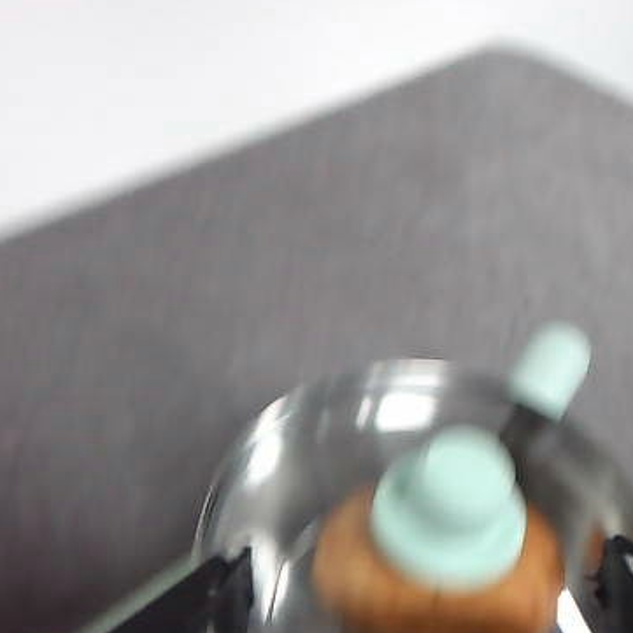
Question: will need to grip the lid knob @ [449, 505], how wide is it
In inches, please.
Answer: ~1.9 inches.

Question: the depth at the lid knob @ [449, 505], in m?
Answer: ~0.230 meters.

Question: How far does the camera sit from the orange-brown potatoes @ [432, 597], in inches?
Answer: ~10.0 inches.

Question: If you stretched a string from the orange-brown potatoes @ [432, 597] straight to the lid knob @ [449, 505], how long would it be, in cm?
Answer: ~4.0 centimeters.

